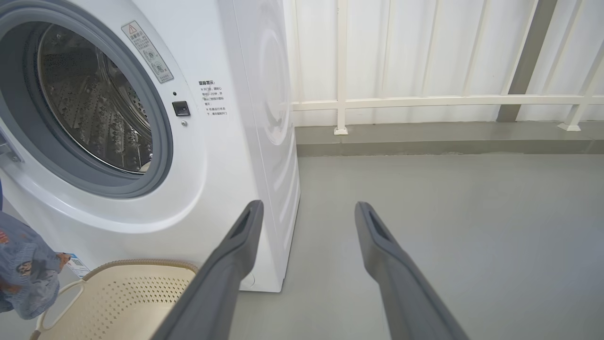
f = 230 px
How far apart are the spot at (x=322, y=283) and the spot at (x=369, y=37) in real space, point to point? 0.936 meters
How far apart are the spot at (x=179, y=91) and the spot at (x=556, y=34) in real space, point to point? 1.361 meters
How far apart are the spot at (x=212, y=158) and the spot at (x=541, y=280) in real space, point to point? 0.726 meters
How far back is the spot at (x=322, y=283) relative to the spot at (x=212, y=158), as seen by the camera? 0.198 meters
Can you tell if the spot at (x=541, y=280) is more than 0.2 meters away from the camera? yes
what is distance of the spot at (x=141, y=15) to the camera 0.266 meters
